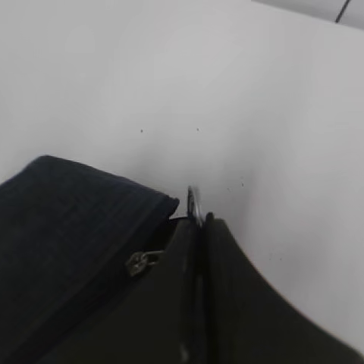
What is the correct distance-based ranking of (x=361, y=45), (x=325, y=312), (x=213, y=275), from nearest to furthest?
(x=213, y=275) < (x=325, y=312) < (x=361, y=45)

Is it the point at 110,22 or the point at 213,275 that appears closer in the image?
the point at 213,275

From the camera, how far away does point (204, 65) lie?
0.367 meters

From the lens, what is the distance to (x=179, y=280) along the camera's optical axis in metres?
0.083

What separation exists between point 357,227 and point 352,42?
19.7 cm

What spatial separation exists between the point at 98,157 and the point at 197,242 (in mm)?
245

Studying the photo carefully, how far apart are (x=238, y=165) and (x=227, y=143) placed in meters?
0.024

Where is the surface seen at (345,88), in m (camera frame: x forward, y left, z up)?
(0.356, -0.161, 0.092)

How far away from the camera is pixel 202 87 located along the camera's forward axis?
1.176 ft

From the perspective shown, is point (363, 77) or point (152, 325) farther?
point (363, 77)

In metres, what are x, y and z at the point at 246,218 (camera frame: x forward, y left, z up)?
(0.312, -0.054, -0.031)

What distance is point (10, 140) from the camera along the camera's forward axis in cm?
33.9

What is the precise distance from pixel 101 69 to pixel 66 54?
1.57 inches

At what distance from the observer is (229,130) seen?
34.1 cm

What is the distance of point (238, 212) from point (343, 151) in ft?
0.376

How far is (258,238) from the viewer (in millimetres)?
306

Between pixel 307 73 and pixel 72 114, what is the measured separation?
0.231 m

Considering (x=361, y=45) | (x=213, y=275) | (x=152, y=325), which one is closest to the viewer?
(x=152, y=325)

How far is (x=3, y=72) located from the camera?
36.5 centimetres

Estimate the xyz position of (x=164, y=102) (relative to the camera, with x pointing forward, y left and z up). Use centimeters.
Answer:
(35.2, 1.7, 7.5)

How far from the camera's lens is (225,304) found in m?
0.074

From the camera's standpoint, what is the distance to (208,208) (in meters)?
0.315

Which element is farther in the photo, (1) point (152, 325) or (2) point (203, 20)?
(2) point (203, 20)
